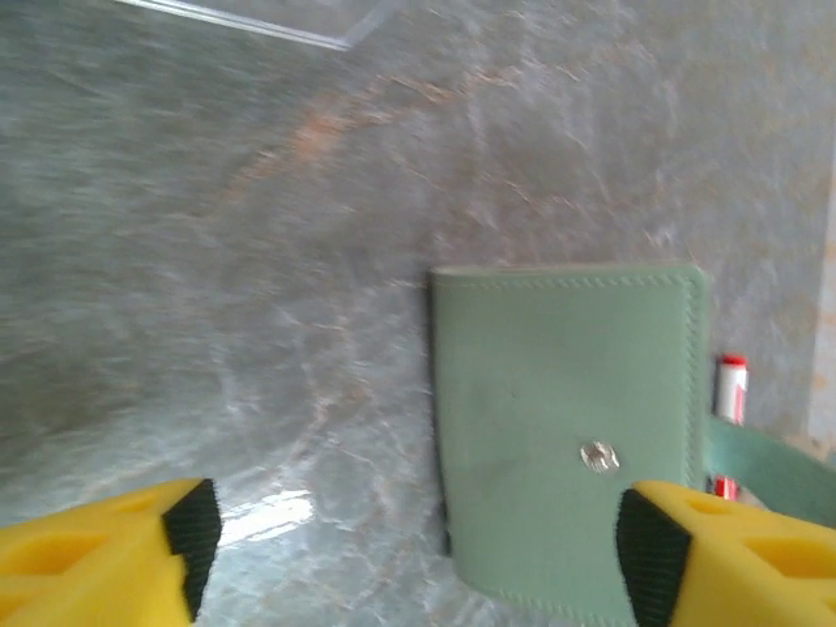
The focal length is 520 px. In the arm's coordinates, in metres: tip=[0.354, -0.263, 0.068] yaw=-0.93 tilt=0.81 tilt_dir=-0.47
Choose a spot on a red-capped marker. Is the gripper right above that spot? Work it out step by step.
Red-capped marker: pixel (733, 378)
Where the gripper would land: (277, 431)
Offset right in the image ≈ 0.305 m
Offset up in the image ≈ -0.038 m, ignoring height (the point only appears above the landing spot because of the viewpoint)
Image right, in the arm's axes = (cos(yaw), sin(yaw)) = (cos(-0.93), sin(-0.93)) = (0.598, -0.802)
Image up, in the arm's axes = (-sin(yaw), cos(yaw)) = (0.802, 0.598)
Move = offset right × image right + offset up × image up = 0.305 × (0.598, -0.802) + (-0.038) × (0.802, 0.598) = (0.152, -0.267) m
Target = tip + move = (0.354, -0.263) + (0.152, -0.267) = (0.506, -0.530) m
Distance to move = √(0.152² + (-0.267)²) = 0.307 m
Lined up (within 0.02 m)? 0.307 ≥ 0.02, so no
